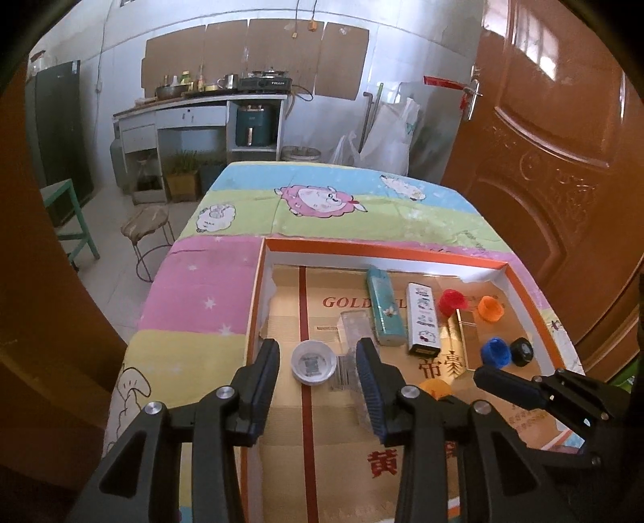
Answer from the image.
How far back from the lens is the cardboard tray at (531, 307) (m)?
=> 0.209
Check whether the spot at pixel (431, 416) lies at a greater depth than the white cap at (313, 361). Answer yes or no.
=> No
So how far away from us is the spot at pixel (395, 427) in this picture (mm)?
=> 66
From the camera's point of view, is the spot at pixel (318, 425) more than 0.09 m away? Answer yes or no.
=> Yes
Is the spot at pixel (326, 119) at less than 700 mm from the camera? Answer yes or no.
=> No
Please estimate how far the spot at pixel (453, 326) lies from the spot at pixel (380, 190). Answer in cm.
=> 29.5
